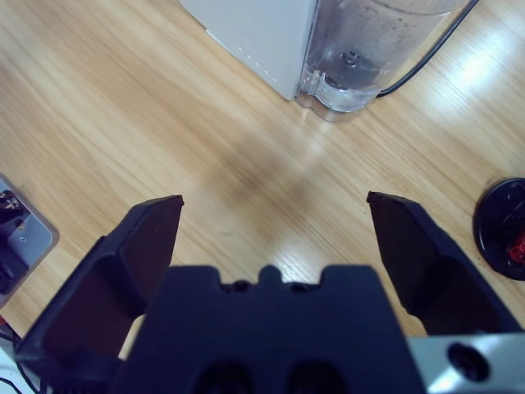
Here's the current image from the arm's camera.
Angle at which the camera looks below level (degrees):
83
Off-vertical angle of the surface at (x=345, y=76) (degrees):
3
